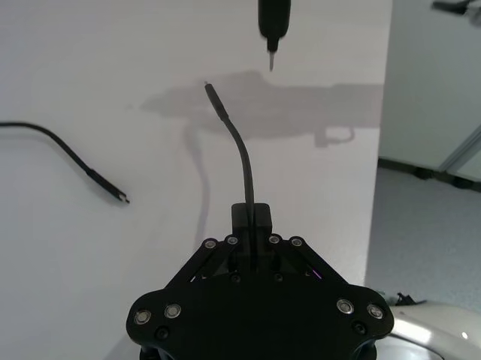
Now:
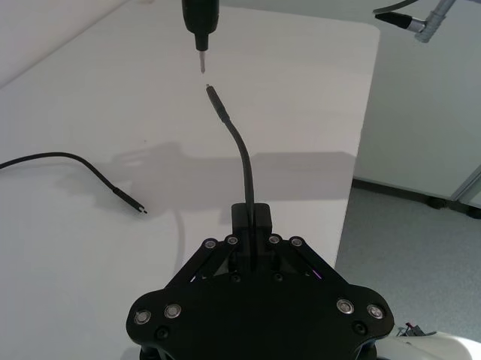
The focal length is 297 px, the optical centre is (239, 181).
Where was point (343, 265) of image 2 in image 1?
hidden
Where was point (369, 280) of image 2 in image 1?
hidden
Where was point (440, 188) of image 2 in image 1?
[429, 159]
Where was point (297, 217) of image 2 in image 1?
[321, 188]
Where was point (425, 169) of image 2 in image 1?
[415, 139]
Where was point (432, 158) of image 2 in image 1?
[424, 128]
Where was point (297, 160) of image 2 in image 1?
[315, 123]
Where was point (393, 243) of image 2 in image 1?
[382, 214]
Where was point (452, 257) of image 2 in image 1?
[438, 227]
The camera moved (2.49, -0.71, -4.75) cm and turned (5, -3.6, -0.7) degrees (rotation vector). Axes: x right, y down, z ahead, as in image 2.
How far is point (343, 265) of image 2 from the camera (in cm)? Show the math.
Match in image 1: hidden, so can't triangulate
Depth ≈ 109.8 cm
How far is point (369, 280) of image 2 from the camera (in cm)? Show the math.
Match in image 1: hidden, so can't triangulate
Depth ≈ 106.0 cm
